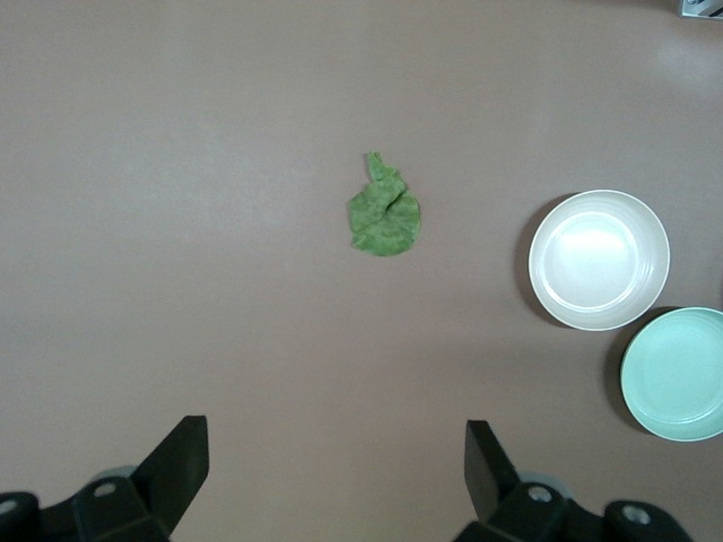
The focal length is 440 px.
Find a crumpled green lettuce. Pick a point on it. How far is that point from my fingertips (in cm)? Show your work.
Where the fingertips would meet: pixel (337, 441), depth ≈ 16.4 cm
Crumpled green lettuce: pixel (384, 216), depth ≈ 62.0 cm
Forward = object depth - fingertip depth = 62.0 - 16.4 = 45.6 cm
Right of the fingertips ≈ 3.8 cm
Down from the fingertips ≈ -14.7 cm
Straight-line distance = √(forward² + right² + down²) = √(45.6² + 3.8² + (-14.7)²) = 48.1 cm
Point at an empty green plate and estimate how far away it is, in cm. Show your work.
Position in the image: (674, 375)
Opposite edges: (671, 311), (671, 439)
Size in pixels = 439 - 311 = 128 px
True size ≈ 19.2 cm
Depth = focal length × true size / size in pixels = 440 × 19.2 / 128 = 66.0 cm
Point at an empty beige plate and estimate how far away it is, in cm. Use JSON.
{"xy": [600, 260], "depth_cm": 62.5}
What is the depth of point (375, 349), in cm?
64.4
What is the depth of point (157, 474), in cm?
11.6
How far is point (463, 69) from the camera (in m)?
0.607
